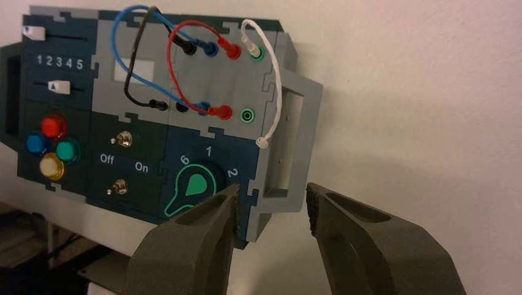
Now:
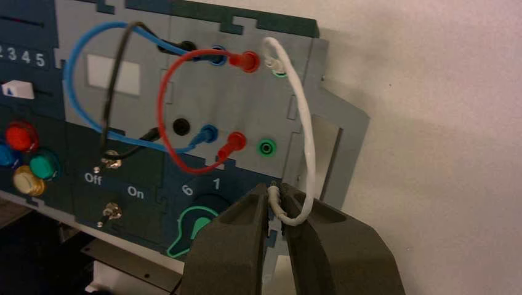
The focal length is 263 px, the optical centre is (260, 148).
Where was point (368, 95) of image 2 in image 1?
[332, 90]
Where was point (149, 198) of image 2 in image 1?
[152, 171]
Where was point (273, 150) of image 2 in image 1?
[252, 116]
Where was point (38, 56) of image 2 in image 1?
[78, 62]
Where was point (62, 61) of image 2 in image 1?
[96, 64]
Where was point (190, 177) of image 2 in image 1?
[187, 148]
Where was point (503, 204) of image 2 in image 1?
[454, 175]
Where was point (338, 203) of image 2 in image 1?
[306, 160]
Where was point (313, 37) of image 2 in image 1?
[277, 31]
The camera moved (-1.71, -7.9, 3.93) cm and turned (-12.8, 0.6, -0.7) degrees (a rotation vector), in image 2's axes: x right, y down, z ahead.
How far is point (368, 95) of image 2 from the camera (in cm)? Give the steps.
Same point in image 1: (332, 90)
Lens distortion: small
With the camera's turn undone = (332, 90) rotated by (12.8, -0.6, 0.7) degrees = (336, 25)
Shift in y = 25 - 95 = -70 px
Pixels from centre = 25 - 148 = -123 px
Depth = (focal length * move down - pixels from centre * move ahead) / shift = (263 * (-7.9) - (-123) * 3.93) / (-70) = (-2077.7 - (-483.39)) / (-70) = -1594.31 / (-70) = 22.8 cm
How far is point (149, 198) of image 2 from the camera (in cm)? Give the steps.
Same point in image 1: (152, 171)
Lens distortion: small
With the camera's turn undone = (152, 171) rotated by (12.8, -0.6, 0.7) degrees = (148, 111)
Shift in y = 111 - 198 = -87 px
Pixels from centre = 111 - 148 = -37 px
Depth = (focal length * move down - pixels from centre * move ahead) / shift = (263 * (-7.9) - (-37) * 3.93) / (-87) = (-2077.7 - (-145.41)) / (-87) = -1932.29 / (-87) = 22.2 cm
